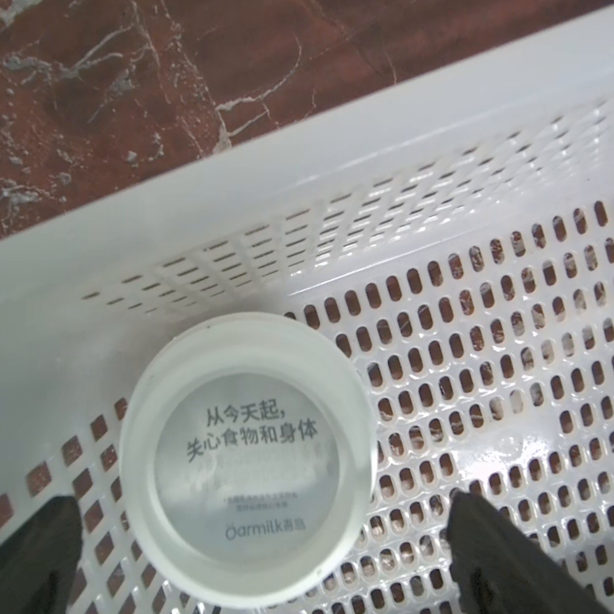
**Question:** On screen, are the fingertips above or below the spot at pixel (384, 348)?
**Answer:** Below.

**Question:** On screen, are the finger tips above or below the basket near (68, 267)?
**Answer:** Below.

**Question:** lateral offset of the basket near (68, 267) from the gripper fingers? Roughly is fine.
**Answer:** Left: 0.04 metres.

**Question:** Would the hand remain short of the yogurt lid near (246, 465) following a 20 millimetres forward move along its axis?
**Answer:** No.

